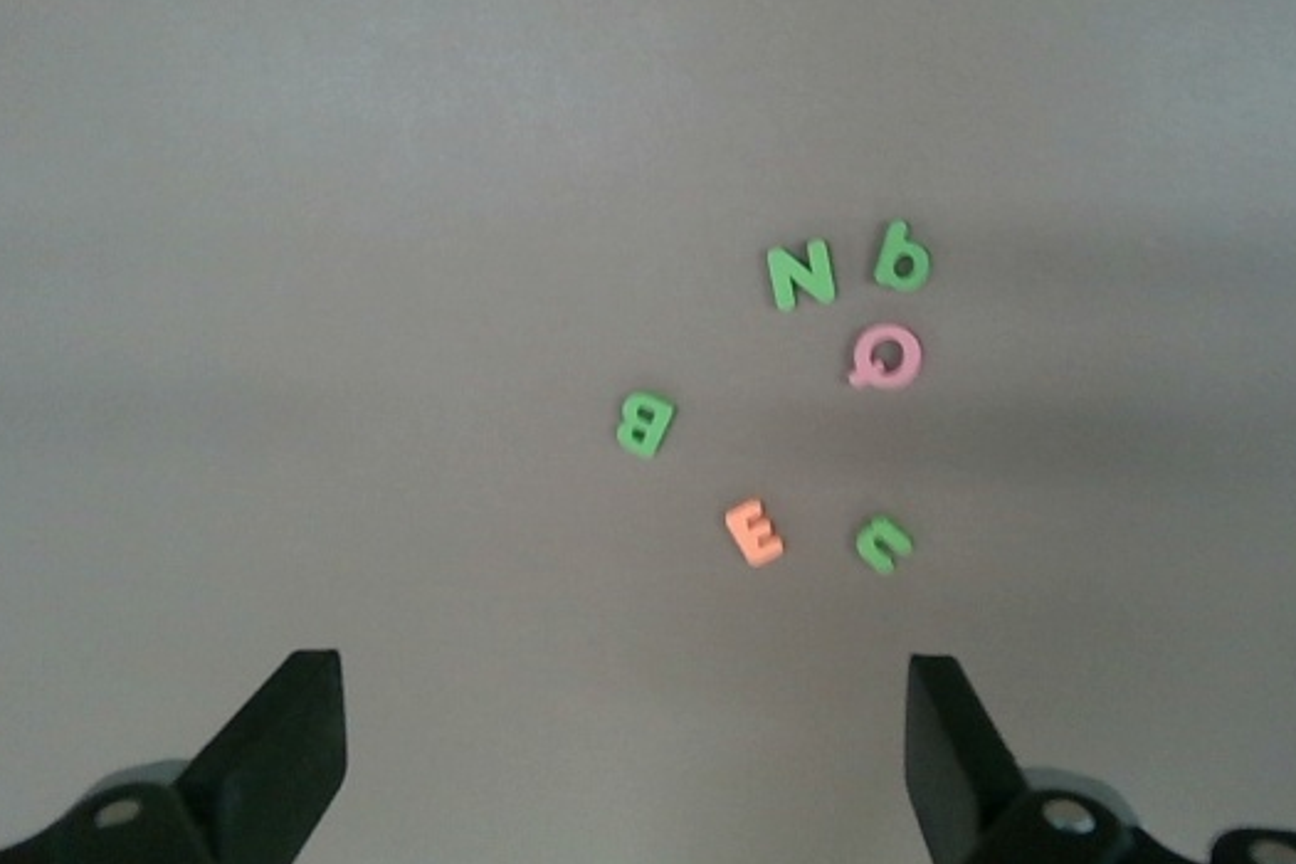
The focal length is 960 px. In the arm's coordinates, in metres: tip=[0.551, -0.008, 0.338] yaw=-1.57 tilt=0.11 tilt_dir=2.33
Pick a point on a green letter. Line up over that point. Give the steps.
Green letter: pixel (788, 275)
Spot straight below the gripper: (716, 359)
Error right in the image ≈ 0.038 m
Error up in the image ≈ 0.044 m
Image right, in the arm's axes = (cos(yaw), sin(yaw)) = (cos(-1.57), sin(-1.57)) = (0.001, -1.000)
Image up, in the arm's axes = (-sin(yaw), cos(yaw)) = (1.000, 0.001)
Move = error right * image right + error up * image up = 0.038 * (0.001, -1.000) + 0.044 * (1.000, 0.001) = (0.044, -0.038) m
Goal = tip + move = (0.551, -0.008) + (0.044, -0.038) = (0.595, -0.046) m
Distance to move = sqrt(0.044^2 + (-0.038)^2) = 0.058 m
Lined up to begin with (within 0.02 m)? 0.058 >= 0.02, so no
